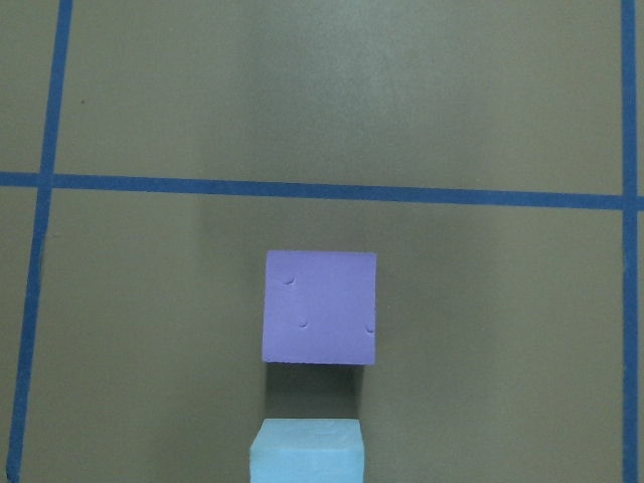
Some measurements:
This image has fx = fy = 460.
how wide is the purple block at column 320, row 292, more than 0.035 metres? yes
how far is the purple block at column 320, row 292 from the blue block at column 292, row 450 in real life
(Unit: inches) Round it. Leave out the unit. 3
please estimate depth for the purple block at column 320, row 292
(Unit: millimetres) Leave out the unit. 255
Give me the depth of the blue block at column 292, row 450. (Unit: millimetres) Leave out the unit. 246
